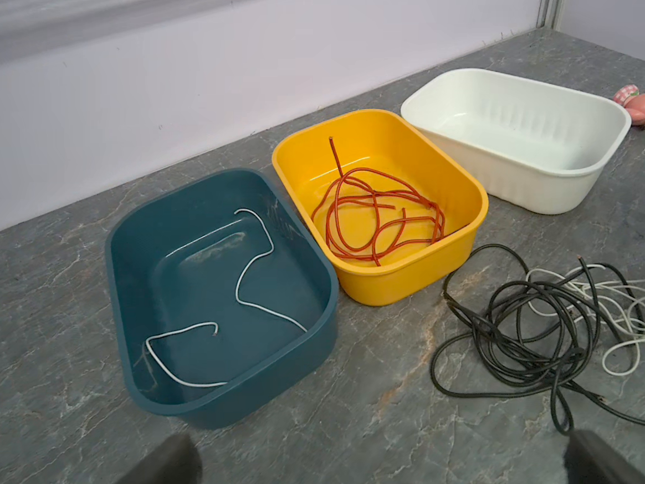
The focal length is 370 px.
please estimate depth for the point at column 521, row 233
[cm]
About 37.7 cm
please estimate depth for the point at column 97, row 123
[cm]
About 57.3 cm
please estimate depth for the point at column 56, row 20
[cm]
About 50.0 cm
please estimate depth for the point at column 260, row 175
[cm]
About 41.8 cm
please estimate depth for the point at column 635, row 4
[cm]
About 58.5 cm
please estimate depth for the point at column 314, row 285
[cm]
About 37.2 cm
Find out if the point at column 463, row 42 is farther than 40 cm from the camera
Yes
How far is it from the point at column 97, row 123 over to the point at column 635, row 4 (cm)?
About 88.9 cm
